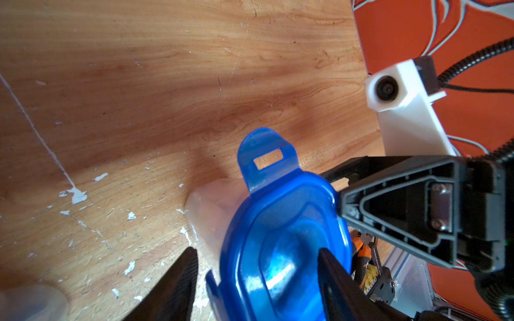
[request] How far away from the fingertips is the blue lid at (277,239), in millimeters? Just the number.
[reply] 13
